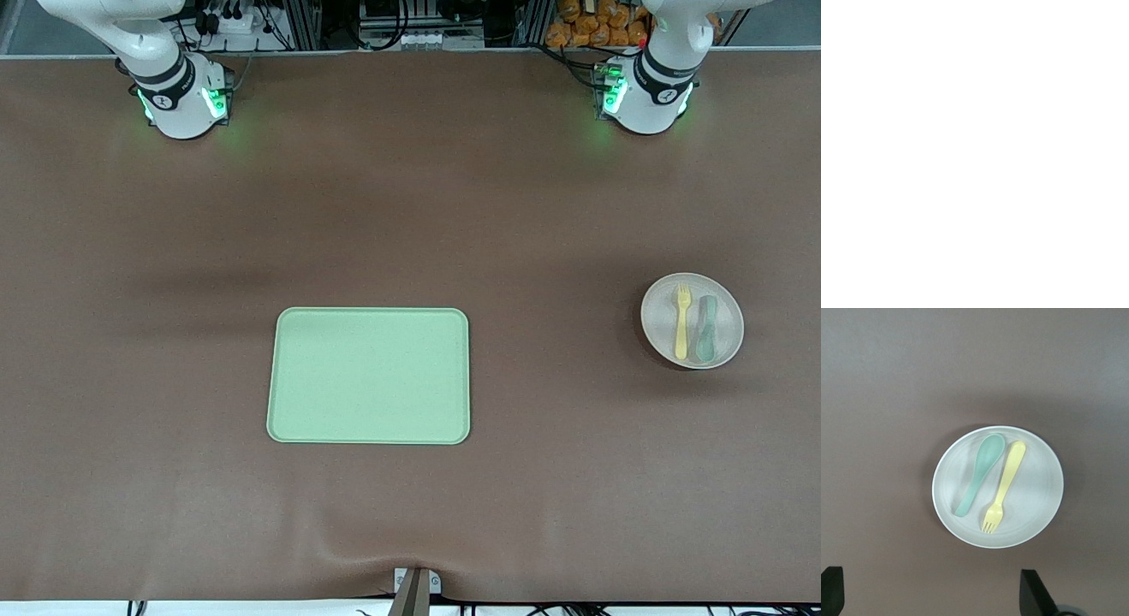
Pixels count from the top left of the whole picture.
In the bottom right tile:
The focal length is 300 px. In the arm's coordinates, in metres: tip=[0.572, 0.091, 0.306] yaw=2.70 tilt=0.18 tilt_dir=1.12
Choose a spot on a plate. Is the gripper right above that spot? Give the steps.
Plate: pixel (1038, 489)
Going straight down, the gripper lands at: (944, 462)
Offset right in the picture ≈ 0.148 m
Offset up in the picture ≈ -0.053 m
Picture right, in the arm's axes = (cos(yaw), sin(yaw)) = (cos(2.70), sin(2.70)) = (-0.904, 0.427)
Picture up, in the arm's axes = (-sin(yaw), cos(yaw)) = (-0.427, -0.904)
Move = offset right * picture right + offset up * picture up = 0.148 * (-0.904, 0.427) + (-0.053) * (-0.427, -0.904) = (-0.111, 0.111) m
Goal = tip + move = (0.572, 0.091) + (-0.111, 0.111) = (0.461, 0.202) m
Distance to move = sqrt((-0.111)^2 + 0.111^2) = 0.157 m
Lined up (within 0.02 m)? 0.157 >= 0.02, so no
